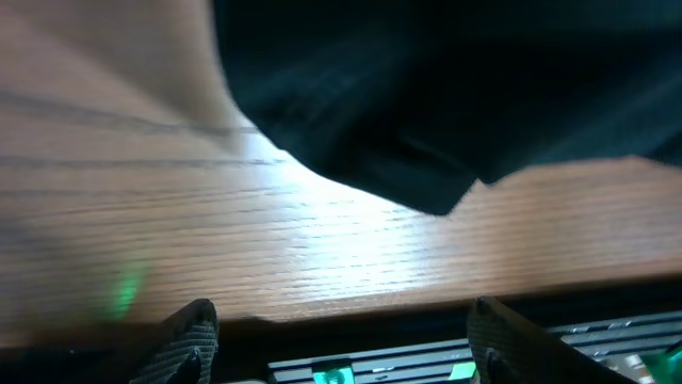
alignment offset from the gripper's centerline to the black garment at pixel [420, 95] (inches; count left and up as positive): (-0.9, 2.1)
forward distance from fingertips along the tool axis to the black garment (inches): 1.3
